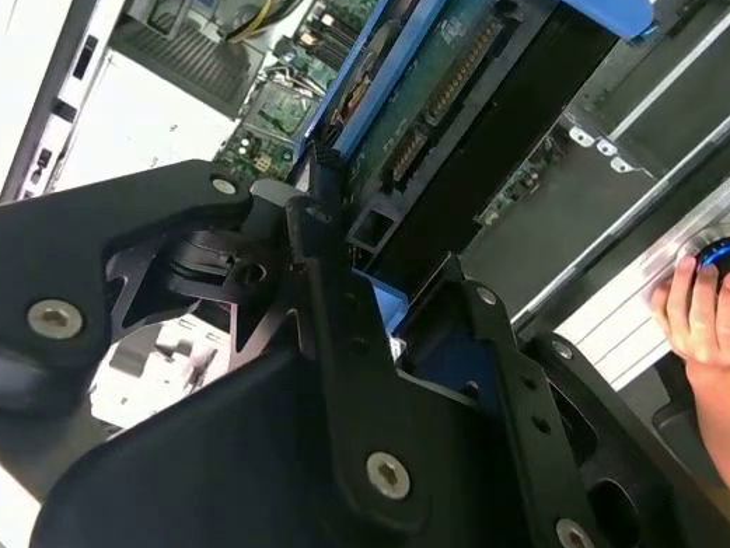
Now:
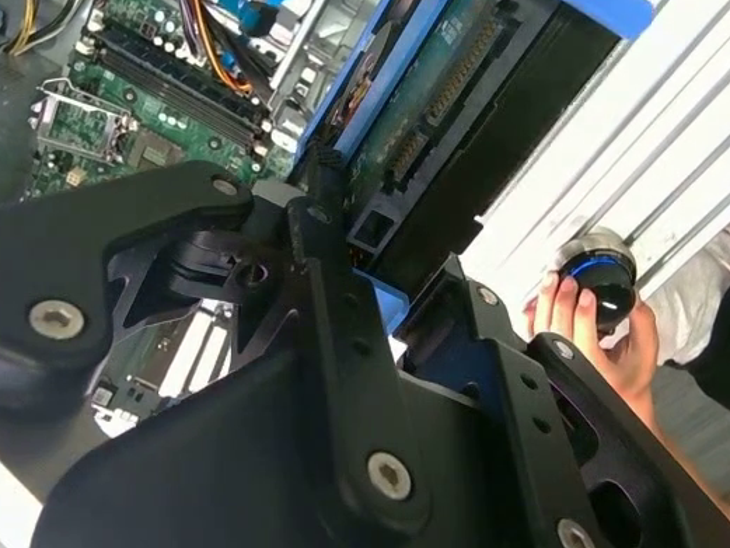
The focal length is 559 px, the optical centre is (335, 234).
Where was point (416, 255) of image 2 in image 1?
moved
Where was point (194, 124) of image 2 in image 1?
hidden
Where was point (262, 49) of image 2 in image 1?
hidden
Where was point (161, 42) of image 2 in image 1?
hidden
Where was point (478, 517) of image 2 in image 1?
on the gripper
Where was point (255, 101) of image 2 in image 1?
hidden
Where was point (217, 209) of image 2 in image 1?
on the gripper
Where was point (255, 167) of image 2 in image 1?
hidden
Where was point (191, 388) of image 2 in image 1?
hidden
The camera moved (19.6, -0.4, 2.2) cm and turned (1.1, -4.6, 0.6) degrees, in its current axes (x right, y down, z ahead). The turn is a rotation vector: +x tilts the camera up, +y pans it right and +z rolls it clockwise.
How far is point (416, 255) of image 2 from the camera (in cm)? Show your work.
Same point in image 1: it moved, so can't triangulate
Depth by eye ≈ 12.4 cm
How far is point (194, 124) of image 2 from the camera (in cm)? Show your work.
Same point in image 1: hidden, so can't triangulate
Depth by eye ≈ 44.5 cm
